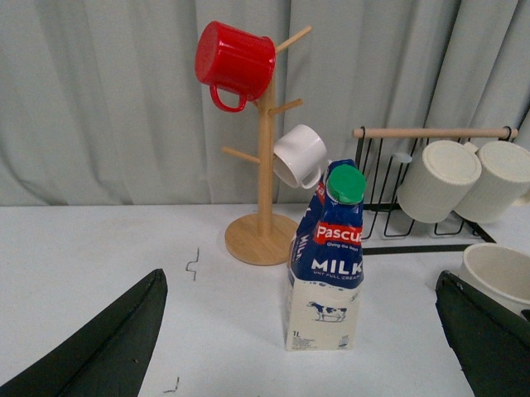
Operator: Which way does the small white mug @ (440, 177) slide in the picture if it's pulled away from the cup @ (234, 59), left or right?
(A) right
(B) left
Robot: (A) right
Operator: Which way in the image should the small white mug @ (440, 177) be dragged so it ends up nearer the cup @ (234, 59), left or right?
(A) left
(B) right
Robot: (A) left
